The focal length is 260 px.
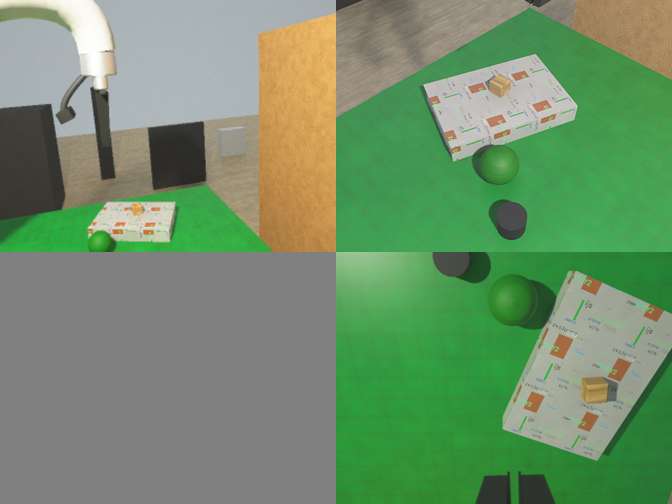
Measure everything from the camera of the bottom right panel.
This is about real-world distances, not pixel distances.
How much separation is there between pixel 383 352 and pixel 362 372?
0.153ft

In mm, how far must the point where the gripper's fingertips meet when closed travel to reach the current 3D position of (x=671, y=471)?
445

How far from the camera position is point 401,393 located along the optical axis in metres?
0.365

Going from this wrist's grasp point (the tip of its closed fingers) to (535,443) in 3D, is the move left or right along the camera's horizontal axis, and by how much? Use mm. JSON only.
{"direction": "right", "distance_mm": 46}

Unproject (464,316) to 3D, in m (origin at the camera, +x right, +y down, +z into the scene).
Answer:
(-0.050, -0.078, 0.325)

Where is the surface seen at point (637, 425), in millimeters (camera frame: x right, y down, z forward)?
(202, 71, 387)

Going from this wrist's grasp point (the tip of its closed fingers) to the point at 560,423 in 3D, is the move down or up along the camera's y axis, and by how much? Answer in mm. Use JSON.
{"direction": "down", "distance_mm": 23}

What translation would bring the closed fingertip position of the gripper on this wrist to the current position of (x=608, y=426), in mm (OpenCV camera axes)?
(138, 28, 261)

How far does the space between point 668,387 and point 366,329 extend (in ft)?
1.384

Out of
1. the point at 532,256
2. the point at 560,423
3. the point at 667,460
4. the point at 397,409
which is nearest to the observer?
the point at 532,256

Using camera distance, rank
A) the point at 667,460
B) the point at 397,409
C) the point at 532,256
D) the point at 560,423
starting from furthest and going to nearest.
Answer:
the point at 667,460 → the point at 397,409 → the point at 560,423 → the point at 532,256

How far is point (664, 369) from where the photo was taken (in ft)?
1.160

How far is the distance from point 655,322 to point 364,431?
42.4 centimetres

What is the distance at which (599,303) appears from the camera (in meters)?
0.287

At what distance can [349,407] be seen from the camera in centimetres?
37.3

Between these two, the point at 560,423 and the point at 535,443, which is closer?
the point at 560,423

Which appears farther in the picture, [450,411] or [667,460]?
[667,460]

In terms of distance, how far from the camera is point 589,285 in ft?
0.920

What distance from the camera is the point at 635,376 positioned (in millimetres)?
321

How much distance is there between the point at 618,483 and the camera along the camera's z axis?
0.429 metres

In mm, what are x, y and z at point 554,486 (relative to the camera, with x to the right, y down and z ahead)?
(85, 183, 431)

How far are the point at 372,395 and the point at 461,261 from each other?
0.743 feet

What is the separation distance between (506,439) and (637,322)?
240mm

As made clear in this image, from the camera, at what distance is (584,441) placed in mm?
357

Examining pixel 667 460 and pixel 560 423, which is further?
pixel 667 460

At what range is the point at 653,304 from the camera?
12.63 inches

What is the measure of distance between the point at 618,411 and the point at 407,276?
0.317 meters
